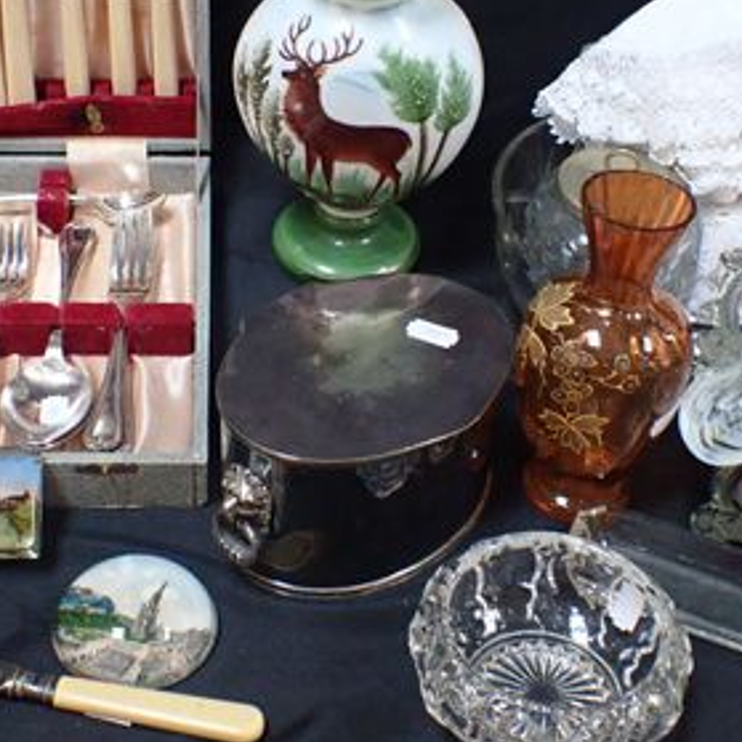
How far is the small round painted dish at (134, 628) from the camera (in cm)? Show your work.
Edges: (53, 620), (218, 620)
Actual size ≈ 9.2 cm
Apparent size = 218 - 53 = 165 px
Focal length ≈ 1400 px
Depth = focal length × actual size / apparent size = 1400 × 9.2 / 165 = 78.1 cm
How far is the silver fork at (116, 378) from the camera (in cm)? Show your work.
Edges: (133, 201), (114, 451)
Actual size ≈ 17.5 cm
Apparent size = √((133 - 114)² + (451 - 201)²) = 251 px
Depth = focal length × actual size / apparent size = 1400 × 17.5 / 251 = 97.6 cm
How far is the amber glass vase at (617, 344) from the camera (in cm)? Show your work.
Edges: (608, 169), (599, 507)
Actual size ≈ 19.3 cm
Apparent size = √((608 - 599)² + (507 - 169)²) = 338 px
Depth = focal length × actual size / apparent size = 1400 × 19.3 / 338 = 79.9 cm
